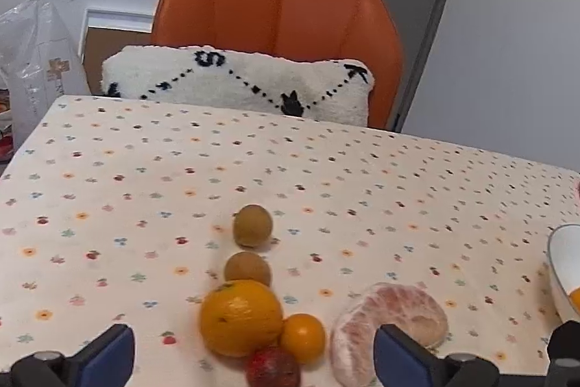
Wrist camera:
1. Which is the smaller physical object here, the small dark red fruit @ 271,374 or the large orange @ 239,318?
The small dark red fruit.
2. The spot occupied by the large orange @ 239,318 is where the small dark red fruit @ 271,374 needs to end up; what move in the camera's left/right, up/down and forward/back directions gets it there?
Left 1.5 cm / up 2.3 cm / forward 1.1 cm.
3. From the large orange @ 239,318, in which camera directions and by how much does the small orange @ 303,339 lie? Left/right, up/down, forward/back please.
Right 3.1 cm / down 1.3 cm / forward 1.2 cm.
